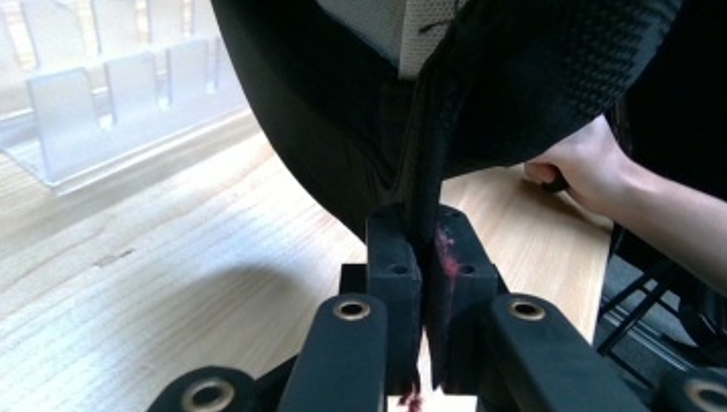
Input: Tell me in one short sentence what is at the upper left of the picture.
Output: It is a clear plastic rack or holder with slots.
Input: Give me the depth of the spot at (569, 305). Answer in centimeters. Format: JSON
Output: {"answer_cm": 31.0}
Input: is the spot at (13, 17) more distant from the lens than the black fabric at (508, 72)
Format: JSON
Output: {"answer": true}
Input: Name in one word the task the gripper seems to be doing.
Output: Grasping
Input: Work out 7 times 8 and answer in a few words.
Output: It is 56.
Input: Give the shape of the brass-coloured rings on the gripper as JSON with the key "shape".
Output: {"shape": "round"}
